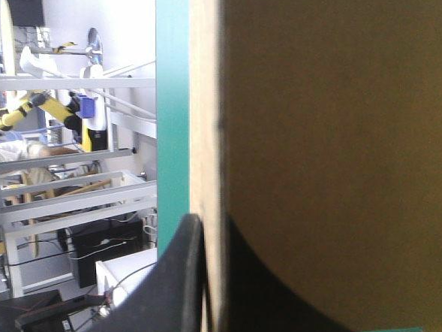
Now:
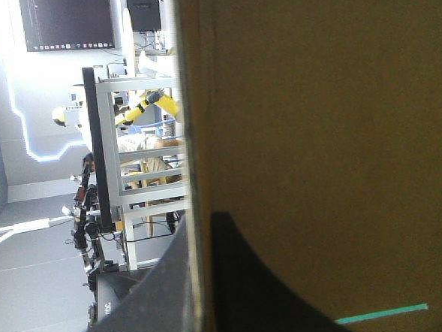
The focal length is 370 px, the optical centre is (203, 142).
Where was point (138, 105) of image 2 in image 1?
[19, 108]
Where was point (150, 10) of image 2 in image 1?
[31, 4]
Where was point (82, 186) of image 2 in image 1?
out of view
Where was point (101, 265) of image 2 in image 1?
out of view
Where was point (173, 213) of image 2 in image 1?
[65, 230]
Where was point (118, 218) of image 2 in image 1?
out of view
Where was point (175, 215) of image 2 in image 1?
[68, 232]
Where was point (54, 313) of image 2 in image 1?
out of view
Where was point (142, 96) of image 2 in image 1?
[24, 98]
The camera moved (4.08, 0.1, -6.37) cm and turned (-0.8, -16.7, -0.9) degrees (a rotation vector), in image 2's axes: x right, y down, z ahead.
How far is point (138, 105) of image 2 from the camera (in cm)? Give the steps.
Same point in image 1: (19, 108)
Lens distortion: small
Corrected for the turn = (19, 108) rotated by (0.8, 16.7, 0.9) degrees = (140, 104)
Disparity in x = 140 - 138 = 2 px, too small to triangulate
Estimated depth ≈ 363.1 cm
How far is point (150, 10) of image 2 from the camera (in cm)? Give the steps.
Same point in image 1: (31, 4)
Lens distortion: small
Corrected for the turn = (31, 4) rotated by (0.8, 16.7, 0.9) degrees = (151, 8)
Disparity in y = 8 - 10 = -2 px, too small to triangulate
Estimated depth ≈ 509.2 cm
